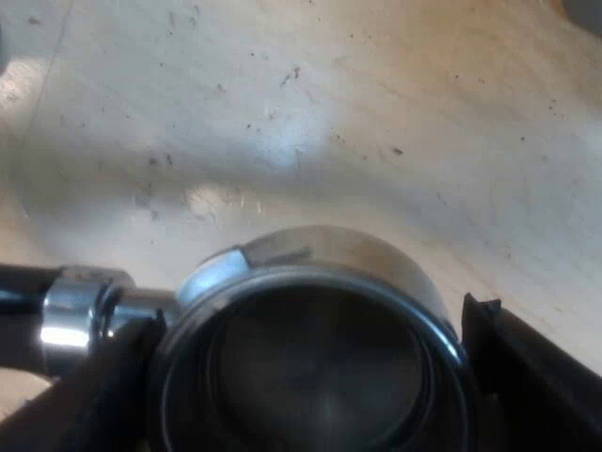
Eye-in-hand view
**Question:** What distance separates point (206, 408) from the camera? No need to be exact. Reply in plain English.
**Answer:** About 12 cm from the camera.

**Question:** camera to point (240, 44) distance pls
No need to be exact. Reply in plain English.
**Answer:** Looks like 23 cm.

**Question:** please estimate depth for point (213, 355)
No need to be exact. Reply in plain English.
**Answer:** That's 13 cm.

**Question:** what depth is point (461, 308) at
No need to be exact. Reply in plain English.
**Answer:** Approximately 25 cm.

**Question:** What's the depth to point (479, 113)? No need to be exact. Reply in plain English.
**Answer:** The depth is 23 cm.

